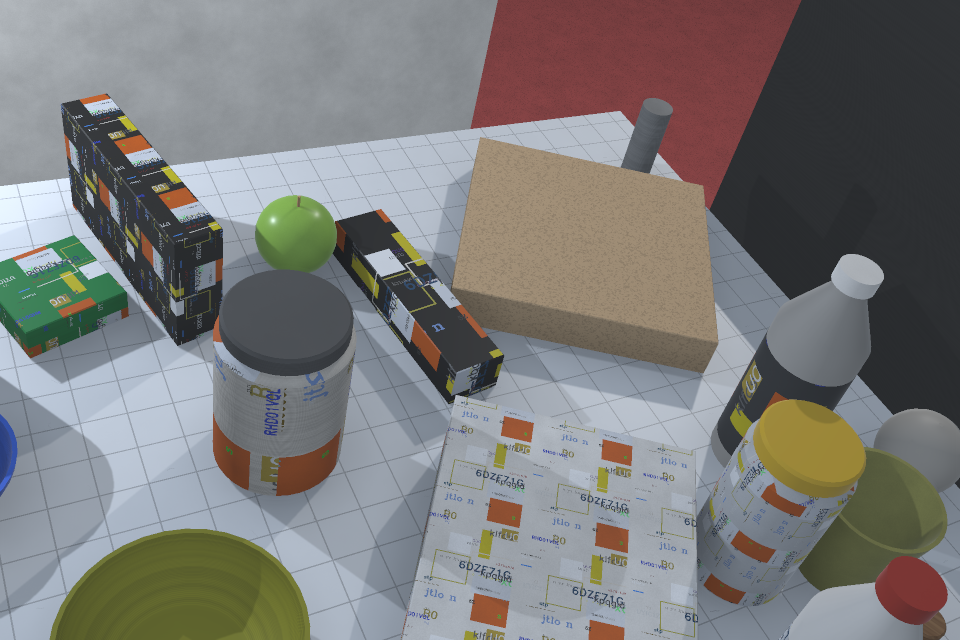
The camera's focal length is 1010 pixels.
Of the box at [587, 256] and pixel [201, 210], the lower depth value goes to pixel [201, 210].
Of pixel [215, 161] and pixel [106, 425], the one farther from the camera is pixel [215, 161].
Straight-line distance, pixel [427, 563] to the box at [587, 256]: 35.7cm.
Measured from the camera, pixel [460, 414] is 68.5cm away.
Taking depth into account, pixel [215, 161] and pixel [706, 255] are 45.4cm apart.
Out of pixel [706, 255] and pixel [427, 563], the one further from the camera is pixel [706, 255].
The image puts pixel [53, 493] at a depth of 65.6cm.
